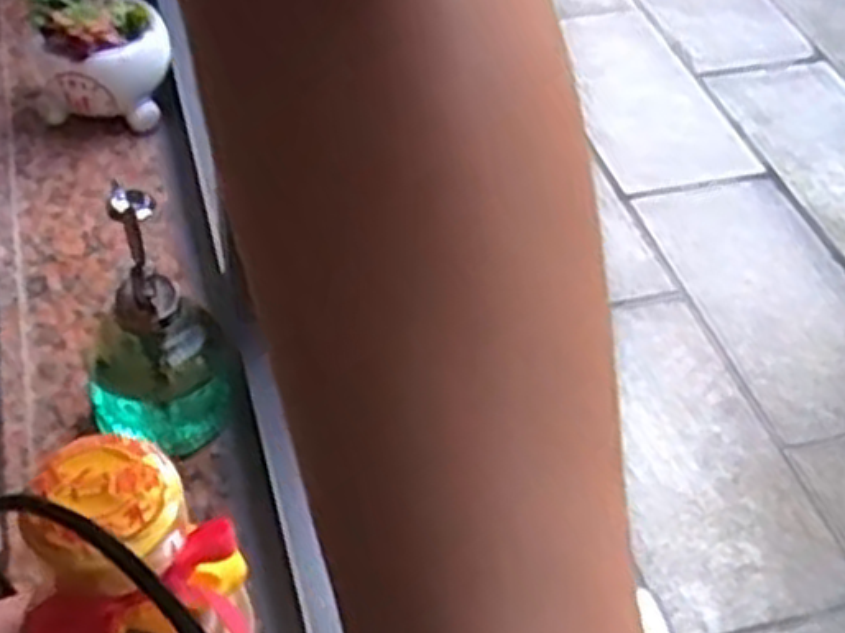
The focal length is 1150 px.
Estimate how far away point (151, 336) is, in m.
0.581
